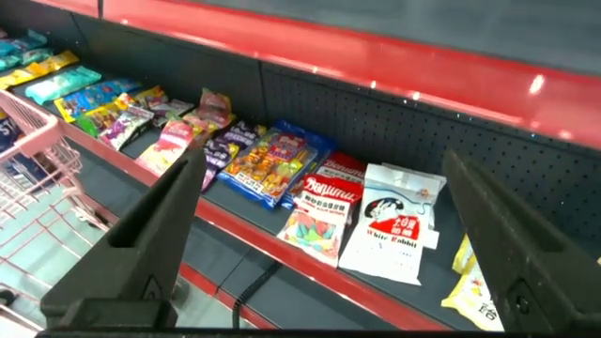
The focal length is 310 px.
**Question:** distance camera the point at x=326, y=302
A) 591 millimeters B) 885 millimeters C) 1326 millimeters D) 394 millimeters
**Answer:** B) 885 millimeters

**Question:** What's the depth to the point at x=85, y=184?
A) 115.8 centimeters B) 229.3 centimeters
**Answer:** A) 115.8 centimeters

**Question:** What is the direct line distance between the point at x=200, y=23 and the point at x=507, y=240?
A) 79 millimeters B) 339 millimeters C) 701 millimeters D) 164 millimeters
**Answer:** B) 339 millimeters

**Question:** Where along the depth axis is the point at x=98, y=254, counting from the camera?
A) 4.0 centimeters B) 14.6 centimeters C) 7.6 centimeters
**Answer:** C) 7.6 centimeters

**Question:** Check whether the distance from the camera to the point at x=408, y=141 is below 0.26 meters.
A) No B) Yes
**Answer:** A) No

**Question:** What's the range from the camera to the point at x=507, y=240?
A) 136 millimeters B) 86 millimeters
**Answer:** B) 86 millimeters

